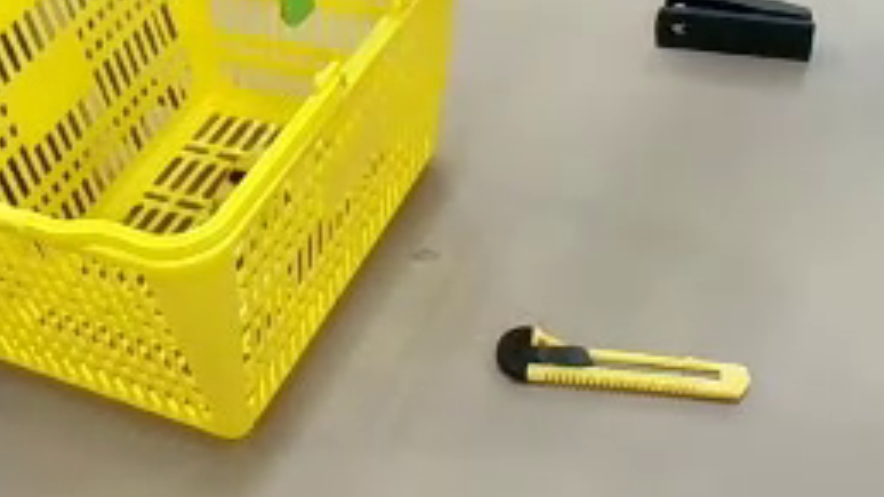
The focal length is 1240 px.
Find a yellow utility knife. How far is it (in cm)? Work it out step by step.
Pixel: (543, 361)
Opposite edges: (497, 350), (748, 386)
Apparent size = √((748 - 497)² + (386 - 350)²) = 254 px
Physical size ≈ 14.5 cm
Depth = focal length · physical size / apparent size = 1240 · 14.5 / 254 = 70.8 cm
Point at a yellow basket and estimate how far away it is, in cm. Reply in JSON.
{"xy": [145, 183], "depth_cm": 83.8}
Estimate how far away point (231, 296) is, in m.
0.586
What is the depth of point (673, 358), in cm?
70.4
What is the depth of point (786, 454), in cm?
65.3
